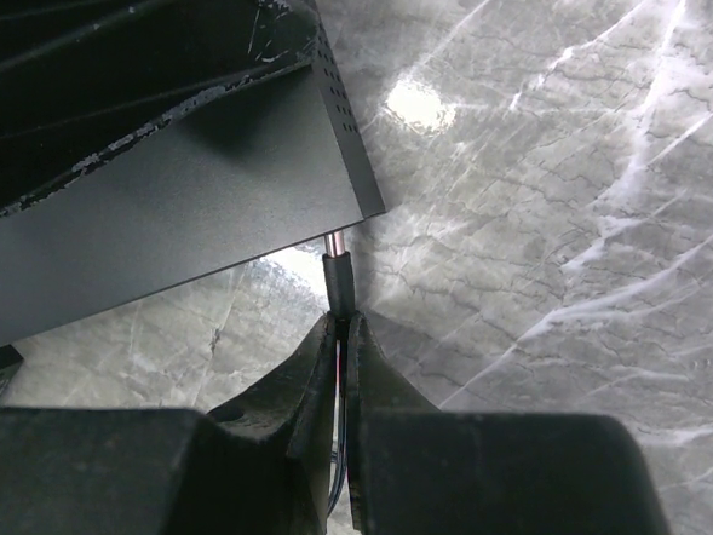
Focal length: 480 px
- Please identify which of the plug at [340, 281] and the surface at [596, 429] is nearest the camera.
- The surface at [596, 429], it seems.
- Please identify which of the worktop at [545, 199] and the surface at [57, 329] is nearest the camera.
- The worktop at [545, 199], it seems.
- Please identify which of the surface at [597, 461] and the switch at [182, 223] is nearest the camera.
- The surface at [597, 461], it seems.
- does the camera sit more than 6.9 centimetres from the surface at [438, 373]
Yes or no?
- yes
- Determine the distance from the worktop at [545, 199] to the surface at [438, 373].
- It comes to 6 centimetres.
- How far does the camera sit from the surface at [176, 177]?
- Close to 13 centimetres.
